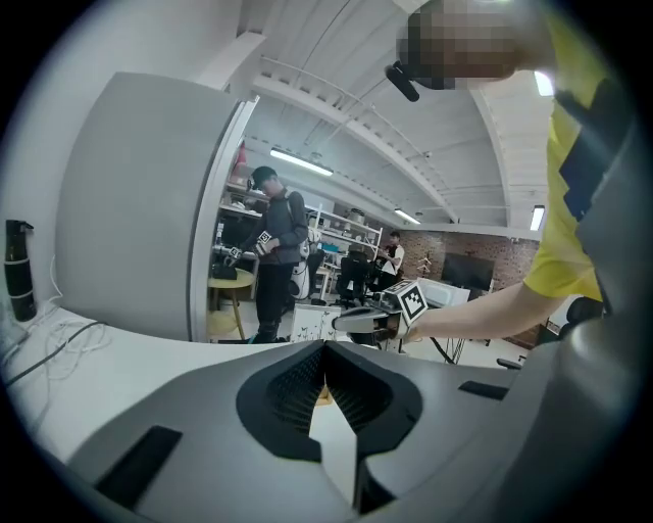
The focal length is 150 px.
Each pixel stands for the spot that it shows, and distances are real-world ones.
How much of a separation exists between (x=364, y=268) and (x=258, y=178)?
207.0cm

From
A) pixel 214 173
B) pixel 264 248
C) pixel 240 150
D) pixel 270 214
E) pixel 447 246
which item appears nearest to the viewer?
pixel 214 173

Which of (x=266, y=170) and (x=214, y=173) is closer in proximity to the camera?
(x=214, y=173)

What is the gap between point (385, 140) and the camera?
6.388 ft

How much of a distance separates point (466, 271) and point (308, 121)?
4470 millimetres

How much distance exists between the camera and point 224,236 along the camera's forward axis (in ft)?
7.609

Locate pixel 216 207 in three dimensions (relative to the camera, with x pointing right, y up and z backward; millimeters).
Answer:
(-308, 148, -370)

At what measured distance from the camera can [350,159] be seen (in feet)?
9.032

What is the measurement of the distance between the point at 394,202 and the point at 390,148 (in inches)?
97.19

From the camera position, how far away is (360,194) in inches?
151.68

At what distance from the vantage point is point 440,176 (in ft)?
7.508

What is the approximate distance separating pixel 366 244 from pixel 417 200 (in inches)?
72.36

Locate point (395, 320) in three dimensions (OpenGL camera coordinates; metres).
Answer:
(0.128, -0.111, -0.263)

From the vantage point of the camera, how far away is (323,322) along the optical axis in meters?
0.274

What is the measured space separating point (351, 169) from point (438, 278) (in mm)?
3835

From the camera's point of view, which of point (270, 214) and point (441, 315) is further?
point (270, 214)

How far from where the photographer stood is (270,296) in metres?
1.204

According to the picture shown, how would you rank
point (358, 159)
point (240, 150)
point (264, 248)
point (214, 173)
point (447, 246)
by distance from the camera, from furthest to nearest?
point (447, 246), point (358, 159), point (264, 248), point (240, 150), point (214, 173)

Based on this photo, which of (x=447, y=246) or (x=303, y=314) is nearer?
(x=303, y=314)

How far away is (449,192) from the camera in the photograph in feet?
8.757

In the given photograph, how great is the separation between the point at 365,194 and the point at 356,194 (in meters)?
0.278

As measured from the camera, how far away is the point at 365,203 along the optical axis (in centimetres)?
424.6

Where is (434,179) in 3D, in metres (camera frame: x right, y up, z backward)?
(2.101, 1.588, -2.463)
